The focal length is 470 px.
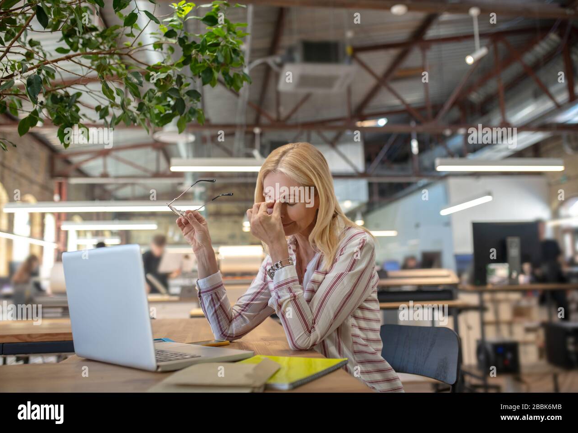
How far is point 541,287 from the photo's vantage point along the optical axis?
5.55m

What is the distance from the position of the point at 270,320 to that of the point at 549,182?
11331mm

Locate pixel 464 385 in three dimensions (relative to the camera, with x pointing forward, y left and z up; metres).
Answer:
(4.63, -1.74, -1.68)

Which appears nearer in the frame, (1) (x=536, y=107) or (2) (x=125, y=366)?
(2) (x=125, y=366)

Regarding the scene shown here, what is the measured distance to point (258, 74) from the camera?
26.9ft

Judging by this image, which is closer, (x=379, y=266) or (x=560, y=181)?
(x=379, y=266)

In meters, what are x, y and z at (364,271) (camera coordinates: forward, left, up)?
(1.31, -0.21, -0.16)

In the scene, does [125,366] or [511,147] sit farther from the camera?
[511,147]

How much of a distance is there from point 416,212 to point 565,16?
7.15 meters

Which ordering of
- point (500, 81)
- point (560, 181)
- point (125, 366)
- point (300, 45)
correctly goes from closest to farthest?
point (125, 366)
point (300, 45)
point (500, 81)
point (560, 181)

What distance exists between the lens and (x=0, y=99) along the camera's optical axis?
128cm

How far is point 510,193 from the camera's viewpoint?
11.5 m

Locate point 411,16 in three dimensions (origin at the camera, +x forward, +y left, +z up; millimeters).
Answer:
(6974, -1831, 2989)

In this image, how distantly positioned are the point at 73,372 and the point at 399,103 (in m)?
10.4

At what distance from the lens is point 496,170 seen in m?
5.89

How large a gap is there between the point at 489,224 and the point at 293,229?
3797mm

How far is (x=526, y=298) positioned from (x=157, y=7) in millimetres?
7102

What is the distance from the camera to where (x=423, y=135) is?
1281 centimetres

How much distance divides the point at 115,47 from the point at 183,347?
109 cm

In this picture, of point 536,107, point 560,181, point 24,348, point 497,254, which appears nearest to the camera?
point 24,348

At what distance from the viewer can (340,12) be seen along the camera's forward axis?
21.8ft

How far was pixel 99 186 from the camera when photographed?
550 inches

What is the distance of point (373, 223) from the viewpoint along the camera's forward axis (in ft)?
46.5
